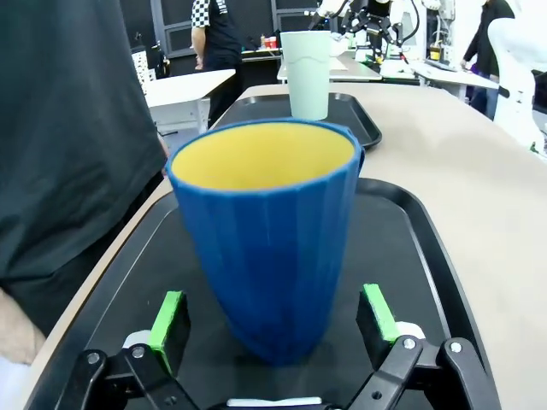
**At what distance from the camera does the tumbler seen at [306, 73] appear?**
48.4 cm.

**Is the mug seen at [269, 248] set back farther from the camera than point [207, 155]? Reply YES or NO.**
NO.

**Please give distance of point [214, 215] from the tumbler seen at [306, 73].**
45.3 cm.

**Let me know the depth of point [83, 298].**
21.6 cm.

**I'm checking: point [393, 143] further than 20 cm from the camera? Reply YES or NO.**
YES.

